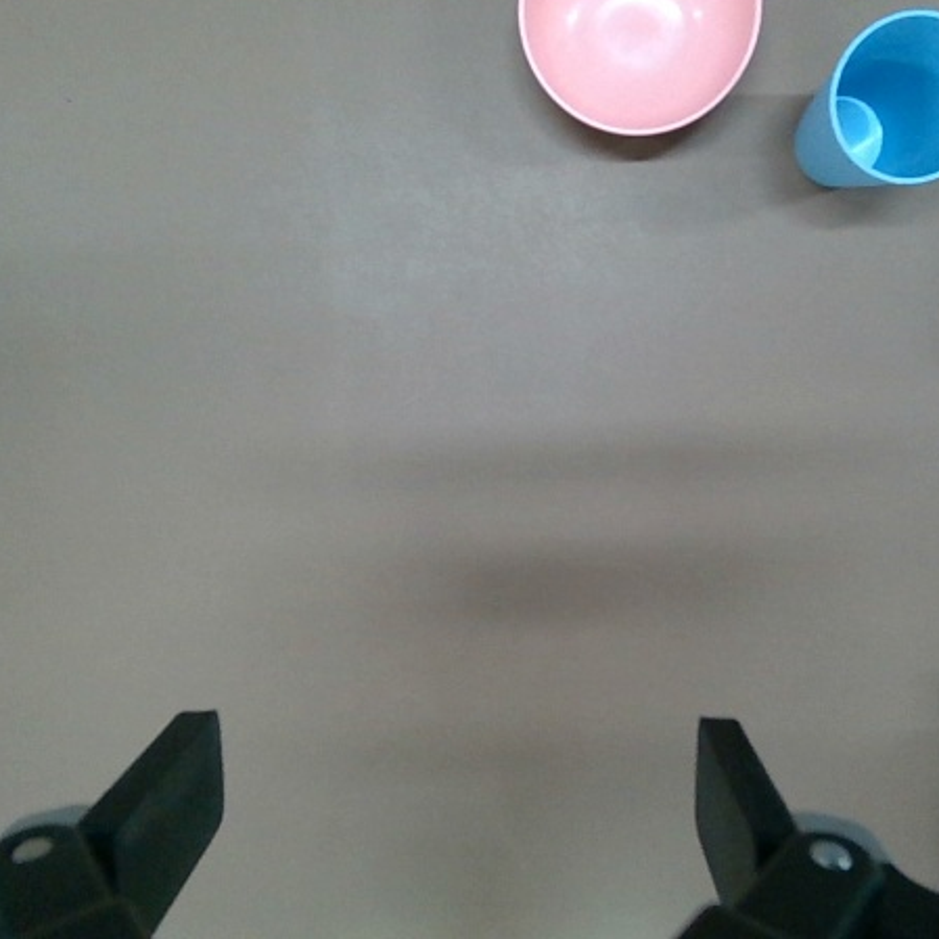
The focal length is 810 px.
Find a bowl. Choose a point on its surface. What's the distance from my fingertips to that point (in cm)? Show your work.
Where the fingertips would meet: pixel (466, 735), depth ~ 16.4 cm
Bowl: pixel (636, 24), depth ~ 48.9 cm
Forward = object depth - fingertip depth = 48.9 - 16.4 = 32.5 cm
Right of the fingertips ~ 8.2 cm
Down from the fingertips ~ -31.3 cm
Total distance = sqrt(forward**2 + right**2 + down**2) = sqrt(32.5**2 + 8.2**2 + (-31.3)**2) = 45.9 cm
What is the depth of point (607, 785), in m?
0.581
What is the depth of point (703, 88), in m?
0.472
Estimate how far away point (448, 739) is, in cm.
57.9
